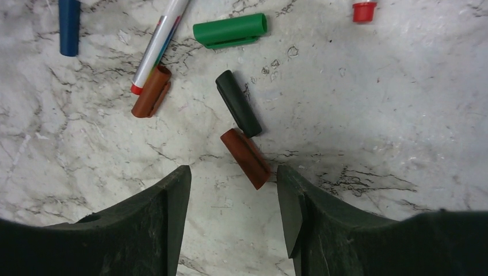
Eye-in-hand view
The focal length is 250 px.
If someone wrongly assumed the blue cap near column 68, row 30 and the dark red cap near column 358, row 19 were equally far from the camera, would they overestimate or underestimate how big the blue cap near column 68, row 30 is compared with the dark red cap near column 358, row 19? Underestimate
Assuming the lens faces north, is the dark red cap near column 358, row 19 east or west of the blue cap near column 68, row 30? East
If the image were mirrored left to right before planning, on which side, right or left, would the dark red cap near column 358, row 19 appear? Left
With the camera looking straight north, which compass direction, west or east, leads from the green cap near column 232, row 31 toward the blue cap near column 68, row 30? West
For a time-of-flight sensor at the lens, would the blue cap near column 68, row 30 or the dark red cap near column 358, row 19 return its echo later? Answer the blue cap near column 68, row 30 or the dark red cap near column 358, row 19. The blue cap
